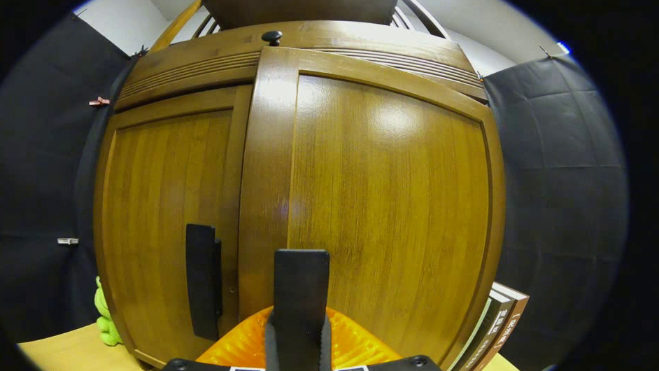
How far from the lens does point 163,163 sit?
21.4 cm

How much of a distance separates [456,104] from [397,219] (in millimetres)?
160

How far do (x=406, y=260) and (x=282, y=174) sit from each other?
132 millimetres

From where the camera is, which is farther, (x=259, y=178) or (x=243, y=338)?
(x=259, y=178)

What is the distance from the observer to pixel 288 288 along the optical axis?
0.107m

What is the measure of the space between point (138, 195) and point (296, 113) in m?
0.228

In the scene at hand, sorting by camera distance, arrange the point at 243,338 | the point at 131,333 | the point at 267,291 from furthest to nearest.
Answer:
the point at 131,333 > the point at 267,291 > the point at 243,338

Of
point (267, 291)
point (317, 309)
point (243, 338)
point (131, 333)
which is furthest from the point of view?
point (131, 333)

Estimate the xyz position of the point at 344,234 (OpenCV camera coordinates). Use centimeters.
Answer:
(1.2, 4.2, 16.9)

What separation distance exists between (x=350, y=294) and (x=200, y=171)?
205 millimetres

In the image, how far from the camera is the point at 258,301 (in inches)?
5.56

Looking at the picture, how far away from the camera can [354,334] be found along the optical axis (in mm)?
93

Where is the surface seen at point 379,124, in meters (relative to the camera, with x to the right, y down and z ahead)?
(0.044, -0.060, 0.185)

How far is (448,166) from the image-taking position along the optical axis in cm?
19.8

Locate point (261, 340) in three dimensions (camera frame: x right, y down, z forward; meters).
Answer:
(-0.031, 0.087, 0.082)

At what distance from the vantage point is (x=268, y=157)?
0.157 metres

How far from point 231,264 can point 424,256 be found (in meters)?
0.191

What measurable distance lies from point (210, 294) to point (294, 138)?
0.176 meters

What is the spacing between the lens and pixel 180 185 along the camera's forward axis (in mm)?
211

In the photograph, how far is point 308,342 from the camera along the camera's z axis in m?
0.100

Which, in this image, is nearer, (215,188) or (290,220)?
(290,220)

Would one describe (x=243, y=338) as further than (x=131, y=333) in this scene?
No

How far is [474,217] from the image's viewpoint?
202 mm
